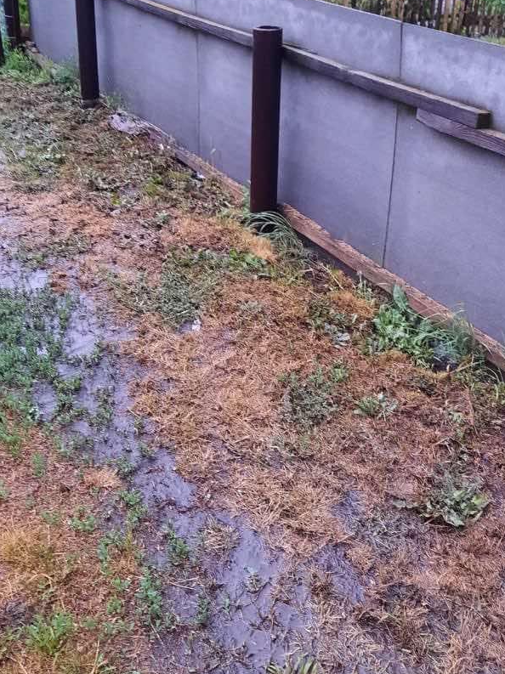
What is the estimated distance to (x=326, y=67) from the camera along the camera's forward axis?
382 cm

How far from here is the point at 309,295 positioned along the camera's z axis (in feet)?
13.1

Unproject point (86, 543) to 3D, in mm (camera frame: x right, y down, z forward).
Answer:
(-535, 661, 2617)

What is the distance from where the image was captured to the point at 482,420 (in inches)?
123

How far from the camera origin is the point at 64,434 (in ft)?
10.2

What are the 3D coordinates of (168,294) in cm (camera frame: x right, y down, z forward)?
(-43, -22, 402)

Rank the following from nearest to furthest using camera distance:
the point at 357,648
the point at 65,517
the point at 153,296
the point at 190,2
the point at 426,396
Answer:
1. the point at 357,648
2. the point at 65,517
3. the point at 426,396
4. the point at 153,296
5. the point at 190,2

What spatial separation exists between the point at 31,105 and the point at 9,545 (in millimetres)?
5130

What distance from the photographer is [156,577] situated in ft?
8.19

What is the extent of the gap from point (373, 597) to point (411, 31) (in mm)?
2386

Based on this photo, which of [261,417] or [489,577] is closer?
[489,577]

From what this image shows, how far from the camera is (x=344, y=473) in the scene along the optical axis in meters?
2.91

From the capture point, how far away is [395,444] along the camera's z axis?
9.94 ft

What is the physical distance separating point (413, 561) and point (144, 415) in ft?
4.00

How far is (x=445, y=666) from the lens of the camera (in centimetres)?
223

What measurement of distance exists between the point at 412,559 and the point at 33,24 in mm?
7348

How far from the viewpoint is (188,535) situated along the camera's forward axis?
2.66 metres

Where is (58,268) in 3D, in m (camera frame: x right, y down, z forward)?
(-1.07, -0.38, 4.32)

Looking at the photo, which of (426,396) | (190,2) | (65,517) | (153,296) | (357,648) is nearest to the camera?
(357,648)

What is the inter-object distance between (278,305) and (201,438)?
3.44ft

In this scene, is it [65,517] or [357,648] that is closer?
[357,648]

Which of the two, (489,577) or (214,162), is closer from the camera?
(489,577)

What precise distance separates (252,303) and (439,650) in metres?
2.04
